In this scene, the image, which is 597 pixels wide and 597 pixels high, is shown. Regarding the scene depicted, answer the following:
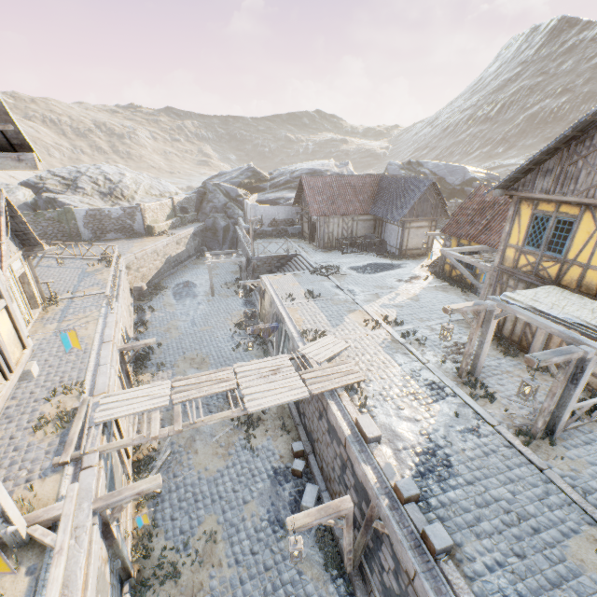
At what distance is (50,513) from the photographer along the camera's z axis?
633cm

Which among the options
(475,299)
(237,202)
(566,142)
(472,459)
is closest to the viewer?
(472,459)

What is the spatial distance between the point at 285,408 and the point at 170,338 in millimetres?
9742

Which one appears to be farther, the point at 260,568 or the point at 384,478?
the point at 260,568

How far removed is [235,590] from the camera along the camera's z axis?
26.0ft

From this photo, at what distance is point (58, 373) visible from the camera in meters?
10.9

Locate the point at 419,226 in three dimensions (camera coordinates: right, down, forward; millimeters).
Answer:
(9485, -5676, 23438)

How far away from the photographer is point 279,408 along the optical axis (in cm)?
1380

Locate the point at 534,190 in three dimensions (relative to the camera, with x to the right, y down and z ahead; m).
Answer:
(8.55, -3.89, 10.79)

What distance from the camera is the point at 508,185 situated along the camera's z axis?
1155 centimetres

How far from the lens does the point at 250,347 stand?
48.0 feet

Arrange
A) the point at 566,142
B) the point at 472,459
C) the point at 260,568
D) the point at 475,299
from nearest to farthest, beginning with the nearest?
the point at 472,459
the point at 260,568
the point at 566,142
the point at 475,299

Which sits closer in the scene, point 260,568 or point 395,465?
point 395,465

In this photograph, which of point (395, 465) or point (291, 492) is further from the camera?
point (291, 492)

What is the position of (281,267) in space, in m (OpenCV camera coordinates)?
(-1.47, -2.67, 25.47)

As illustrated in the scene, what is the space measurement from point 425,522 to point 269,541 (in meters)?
5.13

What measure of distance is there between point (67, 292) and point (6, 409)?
400 inches

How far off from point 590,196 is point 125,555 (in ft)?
54.6

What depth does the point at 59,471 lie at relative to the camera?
7.46 metres

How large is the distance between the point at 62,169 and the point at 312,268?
35.4 m

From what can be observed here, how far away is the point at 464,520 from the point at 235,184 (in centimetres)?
4276

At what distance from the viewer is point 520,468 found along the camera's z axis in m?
7.57

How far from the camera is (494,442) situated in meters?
8.27
